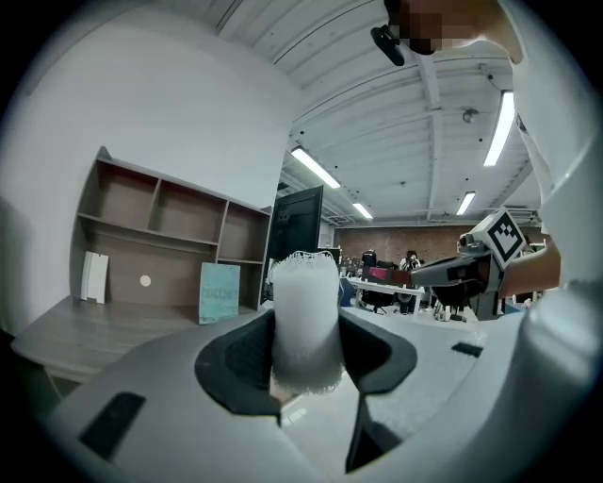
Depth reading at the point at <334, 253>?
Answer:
Maybe 2.87 m.
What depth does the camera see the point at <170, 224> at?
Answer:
Looks like 0.53 m.
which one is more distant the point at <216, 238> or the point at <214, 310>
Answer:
That's the point at <216, 238>.
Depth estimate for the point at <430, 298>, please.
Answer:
Depth: 3.10 m.
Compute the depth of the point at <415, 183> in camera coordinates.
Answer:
Roughly 2.63 m.
